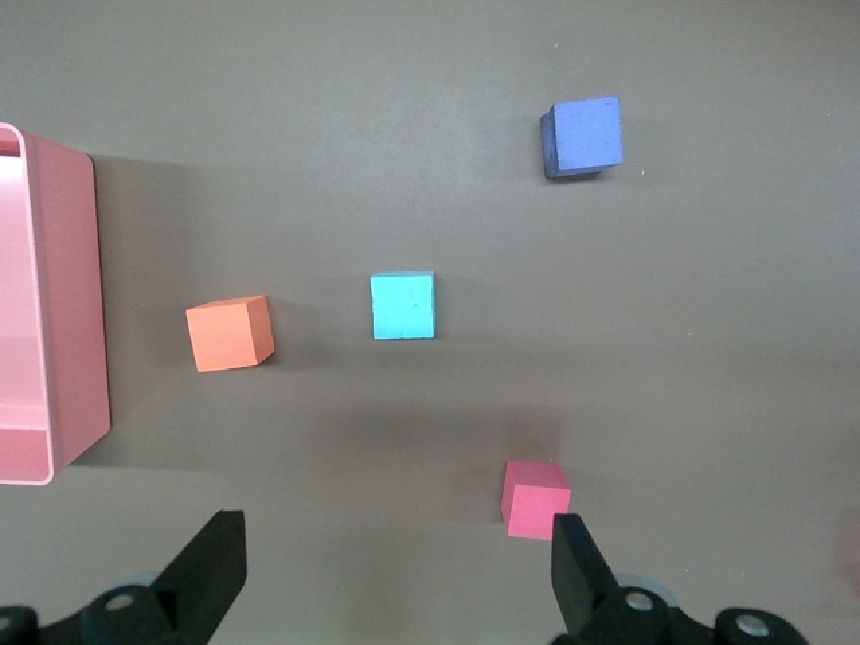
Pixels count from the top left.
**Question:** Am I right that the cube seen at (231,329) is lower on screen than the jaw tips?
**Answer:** No.

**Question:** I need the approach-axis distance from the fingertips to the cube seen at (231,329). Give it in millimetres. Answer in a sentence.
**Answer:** For the fingertips to be even with the cube seen at (231,329), the arm must advance 337 millimetres.

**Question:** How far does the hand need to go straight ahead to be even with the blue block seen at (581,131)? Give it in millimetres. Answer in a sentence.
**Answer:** For the fingertips to be even with the blue block seen at (581,131), the arm must advance 323 millimetres.

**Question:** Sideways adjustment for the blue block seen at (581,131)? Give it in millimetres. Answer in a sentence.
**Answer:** Lining my fingers up with the blue block seen at (581,131) takes a sideways move of 142 millimetres right.

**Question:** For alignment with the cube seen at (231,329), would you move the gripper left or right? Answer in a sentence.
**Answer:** In this image, the cube seen at (231,329) sits on the gripper's left.

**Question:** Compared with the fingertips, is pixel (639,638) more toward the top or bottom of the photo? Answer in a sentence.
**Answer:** Pixel (639,638) is nearer the bottom of the photo than the fingertips.

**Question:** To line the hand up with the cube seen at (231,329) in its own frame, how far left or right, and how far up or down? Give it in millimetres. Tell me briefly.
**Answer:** Move the gripper 184 millimetres left and 31 millimetres up.

